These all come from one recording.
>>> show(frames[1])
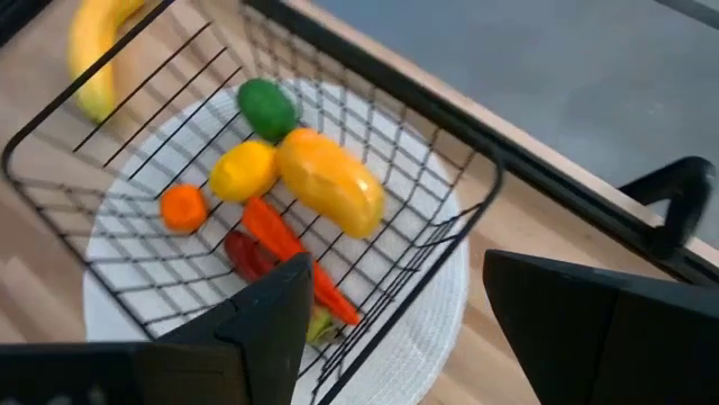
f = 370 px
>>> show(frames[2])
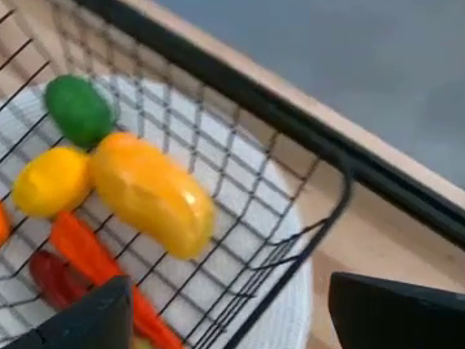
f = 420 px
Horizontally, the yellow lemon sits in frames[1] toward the left.
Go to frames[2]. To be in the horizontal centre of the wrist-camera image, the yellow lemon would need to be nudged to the right.
